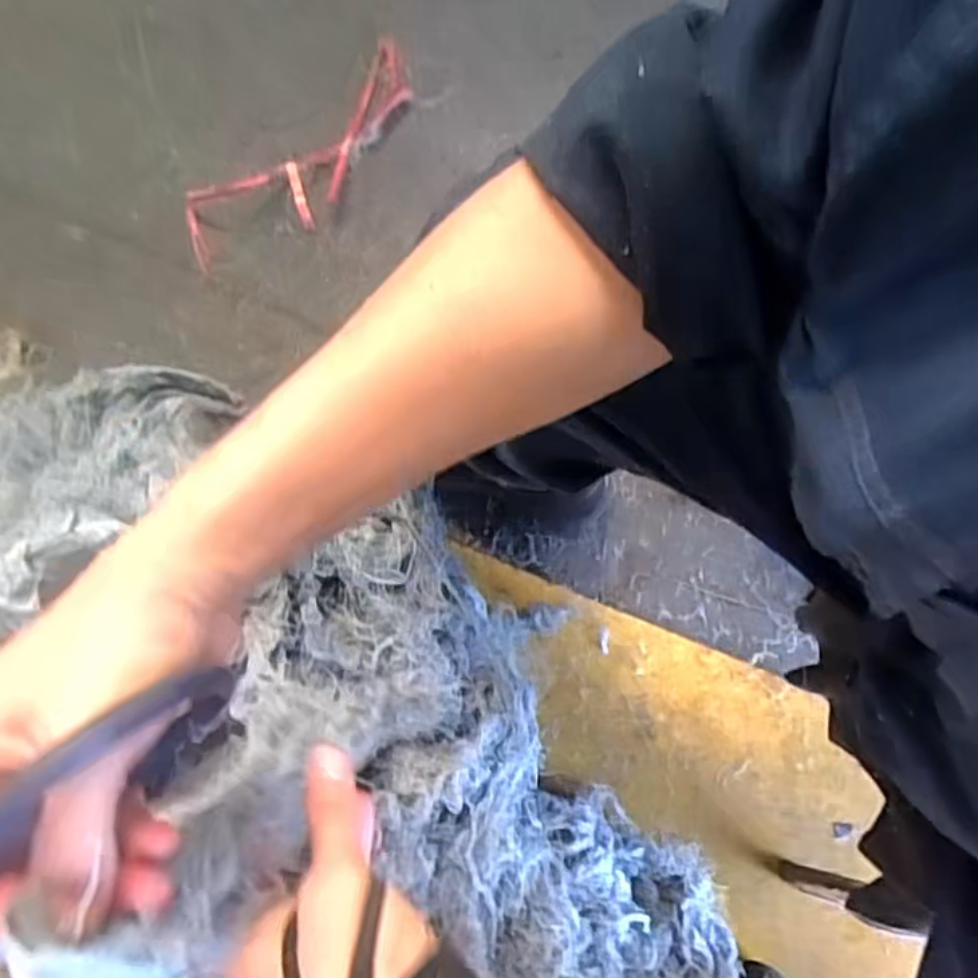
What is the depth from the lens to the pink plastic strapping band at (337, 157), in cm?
86.8
